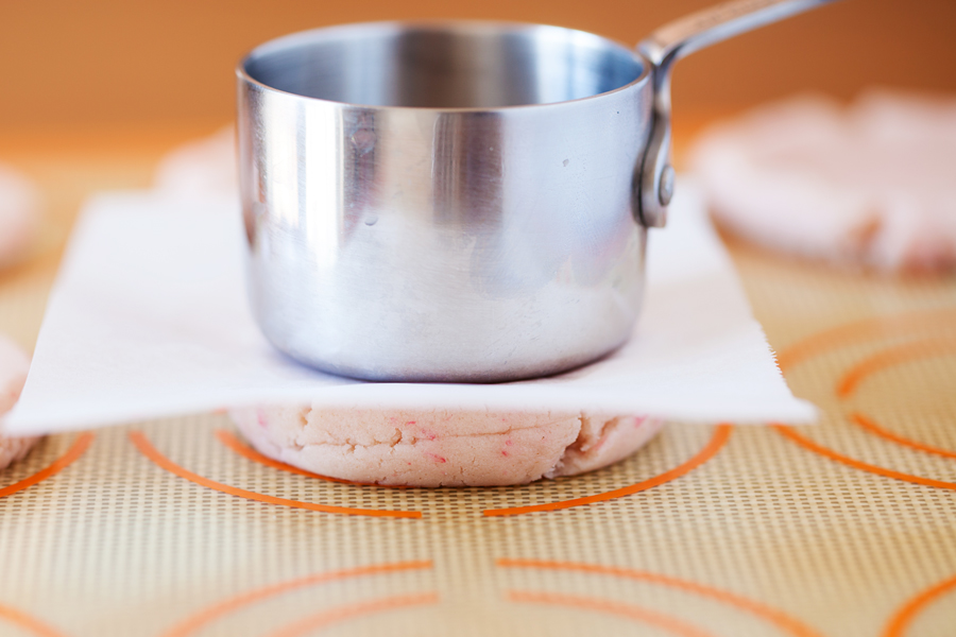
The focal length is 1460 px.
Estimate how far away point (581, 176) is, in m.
0.223
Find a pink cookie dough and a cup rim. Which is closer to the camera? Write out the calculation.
Pink cookie dough: at (443, 442), depth ≈ 22.7 cm
Cup rim: at (437, 27), depth ≈ 26.7 cm
Compare the depths: 22.7 < 26.7
Closer: pink cookie dough
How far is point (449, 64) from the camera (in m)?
0.270
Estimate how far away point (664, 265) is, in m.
0.290
